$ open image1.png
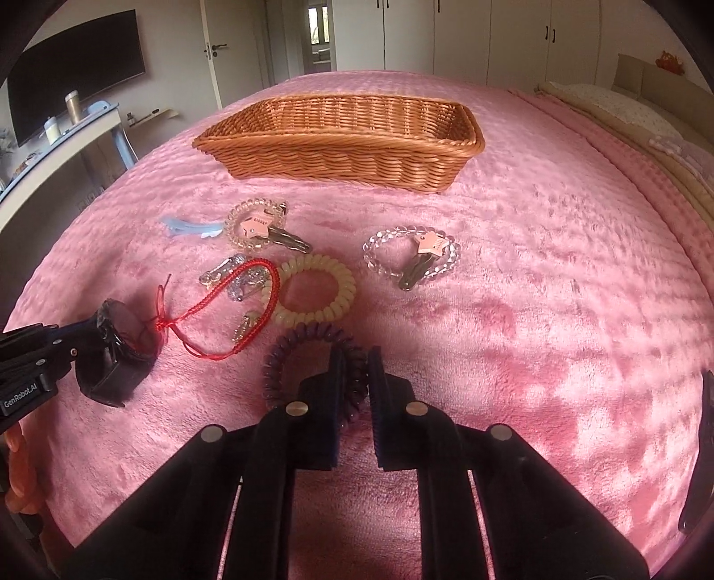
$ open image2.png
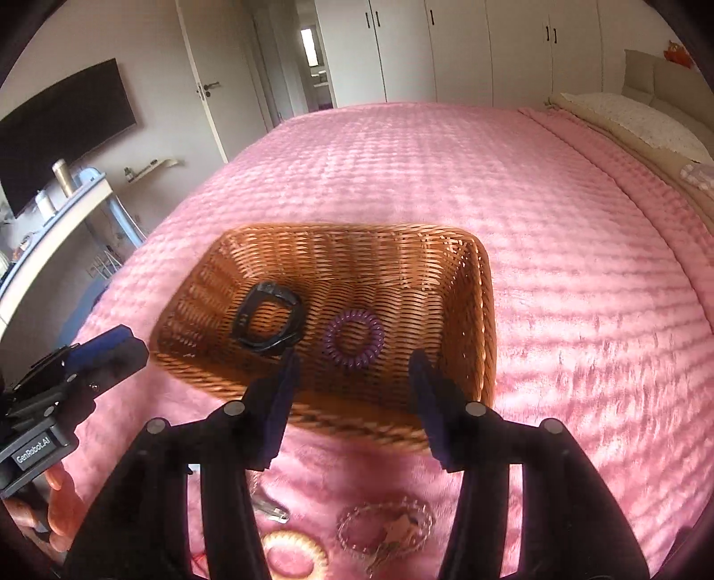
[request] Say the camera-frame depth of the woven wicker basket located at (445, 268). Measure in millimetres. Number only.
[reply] 253
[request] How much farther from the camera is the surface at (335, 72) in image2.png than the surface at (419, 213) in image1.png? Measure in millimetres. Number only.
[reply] 1244
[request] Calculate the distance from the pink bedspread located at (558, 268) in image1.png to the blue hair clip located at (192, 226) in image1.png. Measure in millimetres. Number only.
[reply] 309
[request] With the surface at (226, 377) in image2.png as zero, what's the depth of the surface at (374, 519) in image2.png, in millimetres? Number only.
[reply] -41
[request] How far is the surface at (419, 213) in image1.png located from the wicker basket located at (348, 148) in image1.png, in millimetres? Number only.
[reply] 78
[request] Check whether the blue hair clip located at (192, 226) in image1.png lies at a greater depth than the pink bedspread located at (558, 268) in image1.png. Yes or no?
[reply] yes
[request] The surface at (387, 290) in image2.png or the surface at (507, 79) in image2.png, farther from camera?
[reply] surface at (507, 79) in image2.png
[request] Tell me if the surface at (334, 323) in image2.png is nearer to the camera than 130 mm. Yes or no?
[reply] no
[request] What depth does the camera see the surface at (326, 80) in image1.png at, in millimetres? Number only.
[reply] 822
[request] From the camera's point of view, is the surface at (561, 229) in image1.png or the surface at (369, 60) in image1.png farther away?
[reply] surface at (369, 60) in image1.png
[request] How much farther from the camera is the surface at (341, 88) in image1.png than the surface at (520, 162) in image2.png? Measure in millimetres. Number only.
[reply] 164
